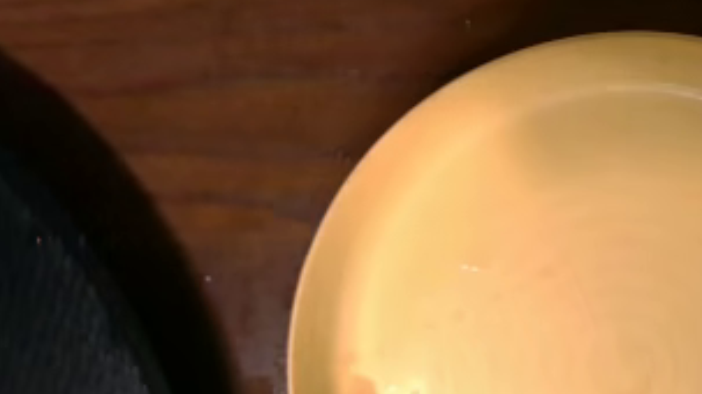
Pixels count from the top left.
**What's the camera depth reading for the pale yellow plate at column 638, row 332?**
about 21.2 cm

**What's the camera depth reading for the point at column 154, row 353?**
about 24.4 cm

**What's the camera depth reading for the point at column 464, row 35?**
about 23.0 cm

**What's the camera depth reading for the point at column 346, row 98?**
about 23.9 cm

